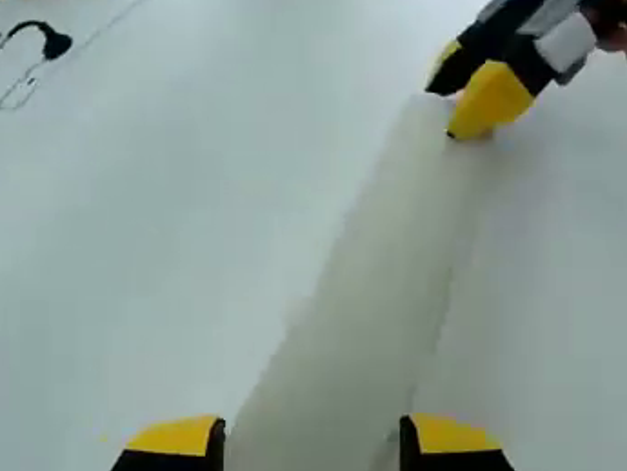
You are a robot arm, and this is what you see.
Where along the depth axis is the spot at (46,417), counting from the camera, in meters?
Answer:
0.148 meters
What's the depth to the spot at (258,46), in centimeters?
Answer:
29.6 centimeters
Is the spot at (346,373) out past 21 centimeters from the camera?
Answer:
No
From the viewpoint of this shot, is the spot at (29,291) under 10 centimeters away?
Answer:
No
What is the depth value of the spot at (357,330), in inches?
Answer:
6.9 inches
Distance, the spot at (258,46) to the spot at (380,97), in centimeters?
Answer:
11.9 centimeters
